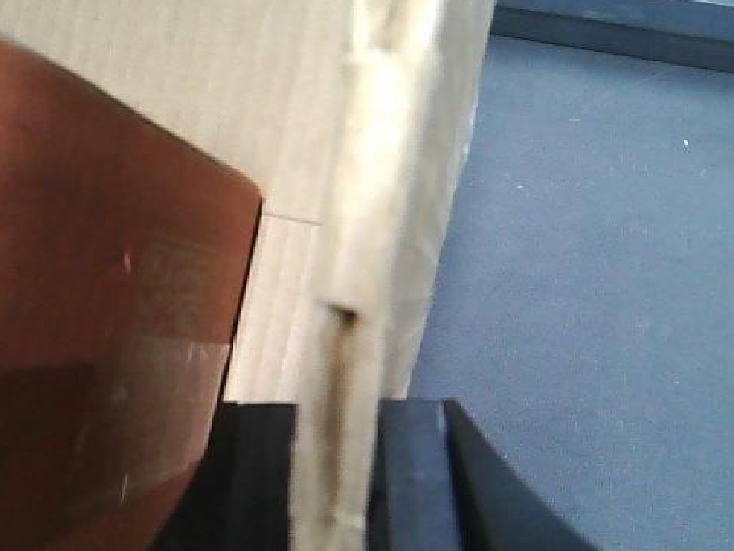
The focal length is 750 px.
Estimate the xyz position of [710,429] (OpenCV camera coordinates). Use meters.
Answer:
(0.248, 0.111, 0.565)

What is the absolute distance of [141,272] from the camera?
0.157 metres

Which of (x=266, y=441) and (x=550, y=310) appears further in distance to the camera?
(x=550, y=310)

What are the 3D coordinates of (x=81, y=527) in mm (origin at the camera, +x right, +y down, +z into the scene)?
(-60, 53, 159)

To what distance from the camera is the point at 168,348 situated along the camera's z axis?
177mm

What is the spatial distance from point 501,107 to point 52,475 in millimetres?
605

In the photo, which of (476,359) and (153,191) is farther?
(476,359)

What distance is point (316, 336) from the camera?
0.290 feet

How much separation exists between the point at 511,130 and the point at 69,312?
23.76 inches

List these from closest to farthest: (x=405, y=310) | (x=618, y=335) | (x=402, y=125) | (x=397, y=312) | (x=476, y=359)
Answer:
(x=402, y=125), (x=397, y=312), (x=405, y=310), (x=476, y=359), (x=618, y=335)

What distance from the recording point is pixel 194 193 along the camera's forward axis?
180 mm

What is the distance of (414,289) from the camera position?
0.140m

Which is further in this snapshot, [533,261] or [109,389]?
[533,261]

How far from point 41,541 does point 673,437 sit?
0.509 meters

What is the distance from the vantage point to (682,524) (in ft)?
1.711

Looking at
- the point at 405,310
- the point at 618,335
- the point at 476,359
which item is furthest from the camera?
the point at 618,335

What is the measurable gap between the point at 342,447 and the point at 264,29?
0.214 m

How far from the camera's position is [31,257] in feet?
0.395

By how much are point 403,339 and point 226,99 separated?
13.0cm

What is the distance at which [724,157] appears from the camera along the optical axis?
0.731 meters

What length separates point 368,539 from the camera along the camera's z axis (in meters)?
0.086

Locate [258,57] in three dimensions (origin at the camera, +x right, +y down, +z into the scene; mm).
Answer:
(-39, -79, 269)

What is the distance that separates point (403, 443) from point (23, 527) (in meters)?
0.080
